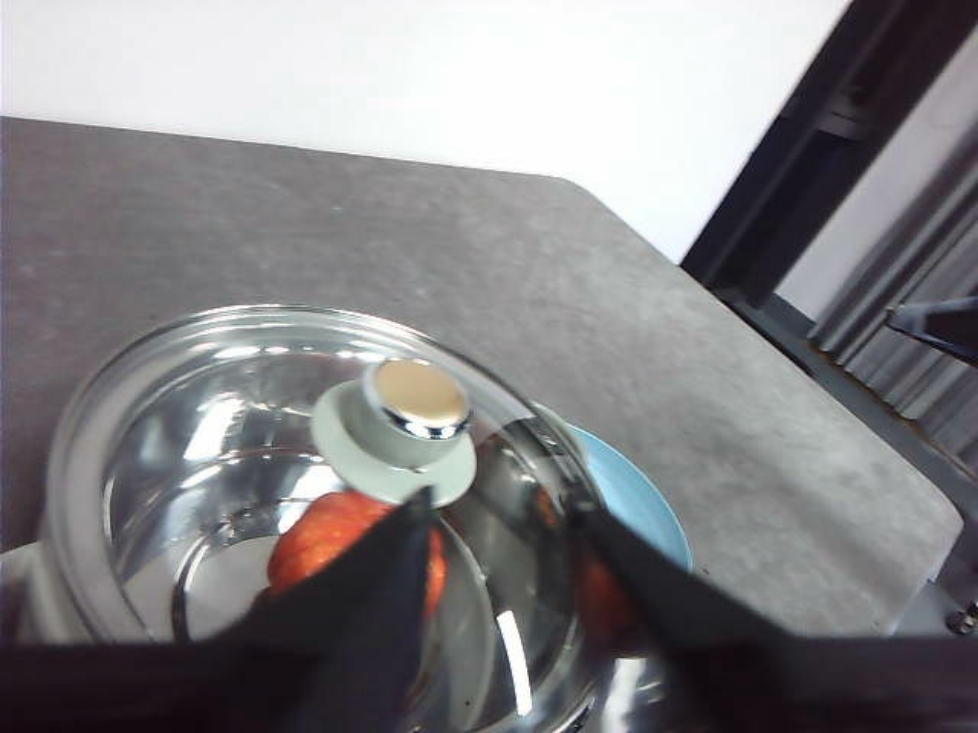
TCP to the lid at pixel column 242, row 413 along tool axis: 0.21 m
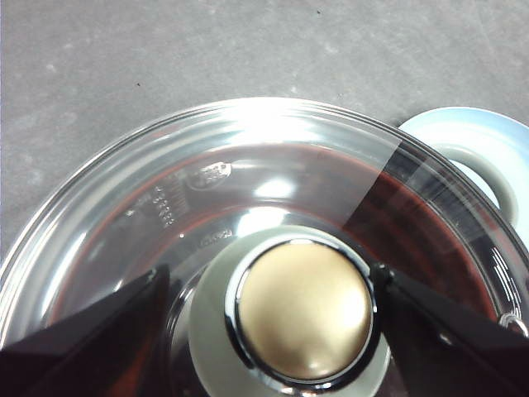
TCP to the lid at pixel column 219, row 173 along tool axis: 0.10 m
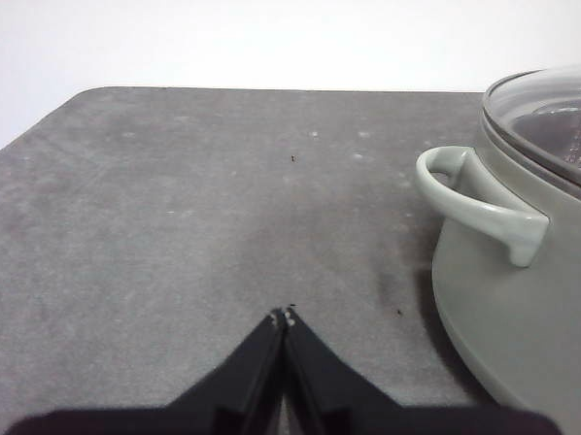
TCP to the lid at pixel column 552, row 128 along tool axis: 0.17 m
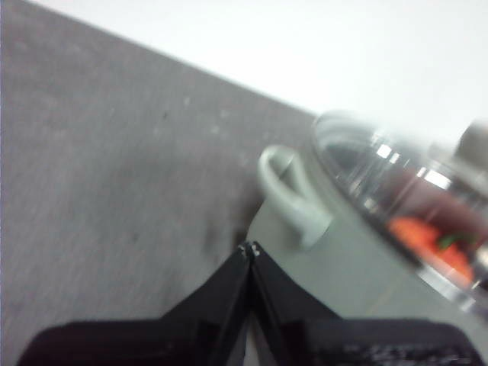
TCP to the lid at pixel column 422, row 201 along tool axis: 0.17 m
